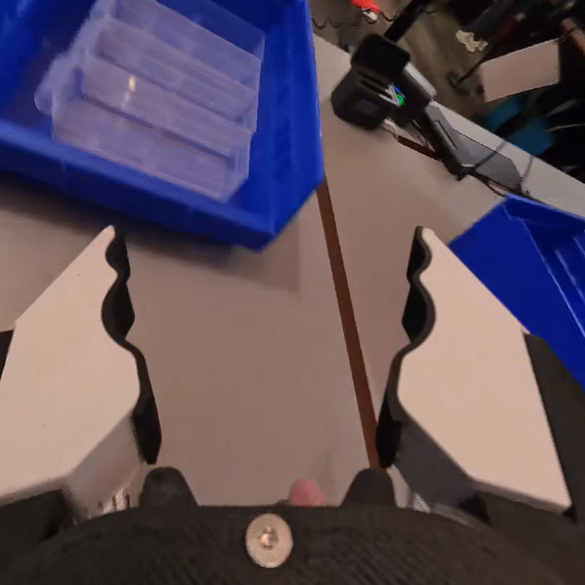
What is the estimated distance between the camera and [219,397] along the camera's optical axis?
10.48 inches

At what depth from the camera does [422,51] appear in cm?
319.2

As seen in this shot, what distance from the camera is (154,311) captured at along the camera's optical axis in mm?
264

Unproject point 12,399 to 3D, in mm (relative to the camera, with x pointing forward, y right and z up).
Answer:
(70, -49, -18)

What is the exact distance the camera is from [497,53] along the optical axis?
3.567 metres

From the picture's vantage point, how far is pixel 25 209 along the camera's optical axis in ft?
0.795

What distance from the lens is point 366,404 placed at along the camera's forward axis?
1.104 feet

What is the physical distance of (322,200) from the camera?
1.384 ft

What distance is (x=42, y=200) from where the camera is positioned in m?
0.251

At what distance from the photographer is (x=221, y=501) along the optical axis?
0.241m

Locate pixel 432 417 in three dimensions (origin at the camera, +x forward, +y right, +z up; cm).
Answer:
(7.2, 2.3, -2.1)

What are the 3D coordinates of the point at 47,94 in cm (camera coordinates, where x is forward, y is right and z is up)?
(24.2, -16.0, 13.0)
